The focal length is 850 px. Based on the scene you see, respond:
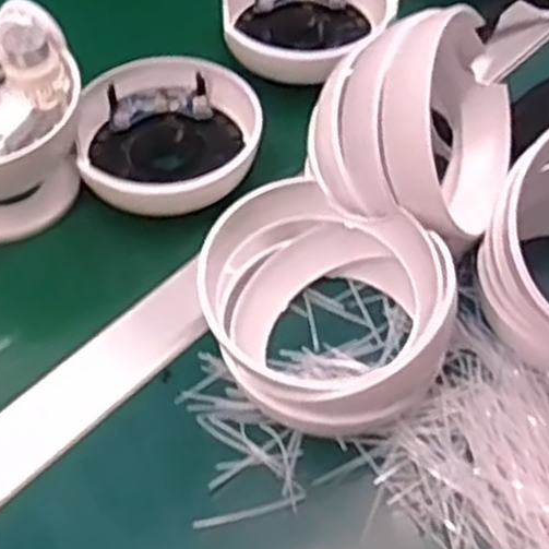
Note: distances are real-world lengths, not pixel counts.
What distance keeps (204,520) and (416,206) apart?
185 mm

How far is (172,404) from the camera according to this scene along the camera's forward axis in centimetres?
43.5

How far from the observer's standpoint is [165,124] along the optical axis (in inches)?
21.22

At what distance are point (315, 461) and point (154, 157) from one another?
0.750 ft

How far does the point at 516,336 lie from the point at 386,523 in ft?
0.424

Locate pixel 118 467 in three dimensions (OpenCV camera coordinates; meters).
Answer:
(-0.077, 0.096, 0.413)

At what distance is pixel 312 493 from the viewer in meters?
0.407

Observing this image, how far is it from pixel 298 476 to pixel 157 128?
244mm

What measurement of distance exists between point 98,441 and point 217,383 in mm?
68

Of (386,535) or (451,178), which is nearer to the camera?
(386,535)

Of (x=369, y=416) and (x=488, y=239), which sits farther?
(x=488, y=239)

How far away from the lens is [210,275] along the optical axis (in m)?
0.417

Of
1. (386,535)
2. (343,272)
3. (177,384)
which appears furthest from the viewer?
(343,272)

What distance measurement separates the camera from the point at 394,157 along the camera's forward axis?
0.421 metres

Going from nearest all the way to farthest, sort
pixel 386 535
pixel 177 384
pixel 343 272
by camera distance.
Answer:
pixel 386 535 → pixel 177 384 → pixel 343 272

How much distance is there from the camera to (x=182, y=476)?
0.410 m

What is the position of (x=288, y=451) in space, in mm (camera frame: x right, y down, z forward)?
(7, 89, 421)

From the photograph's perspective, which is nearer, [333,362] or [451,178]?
[333,362]

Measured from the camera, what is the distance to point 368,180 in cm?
44.2

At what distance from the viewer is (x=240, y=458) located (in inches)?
16.46

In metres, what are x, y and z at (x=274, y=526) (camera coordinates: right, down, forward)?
(0.000, 0.119, 0.394)

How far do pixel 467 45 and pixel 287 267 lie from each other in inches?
6.28

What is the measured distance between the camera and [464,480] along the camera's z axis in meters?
0.409
